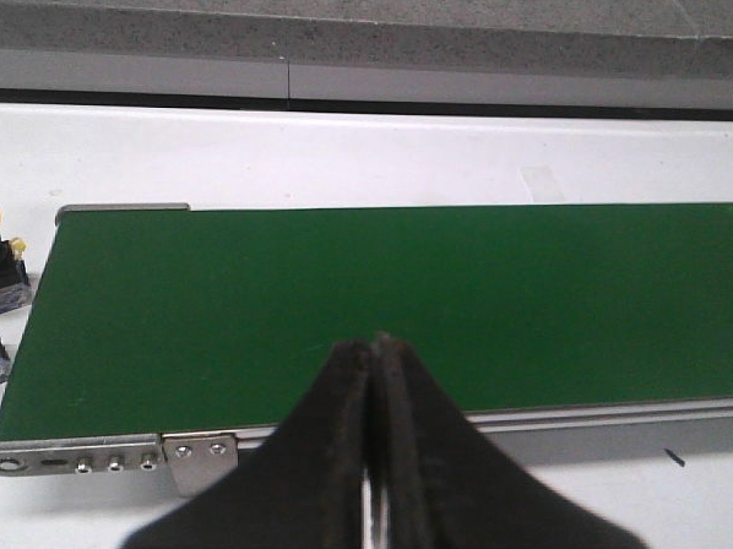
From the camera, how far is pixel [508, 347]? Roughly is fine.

34 cm

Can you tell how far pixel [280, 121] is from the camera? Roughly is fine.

56 cm

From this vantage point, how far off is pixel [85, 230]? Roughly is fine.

36 cm

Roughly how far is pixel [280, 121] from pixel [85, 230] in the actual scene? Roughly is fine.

24 cm

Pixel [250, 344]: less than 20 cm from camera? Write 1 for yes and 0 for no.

0

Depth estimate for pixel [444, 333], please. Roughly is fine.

34 cm

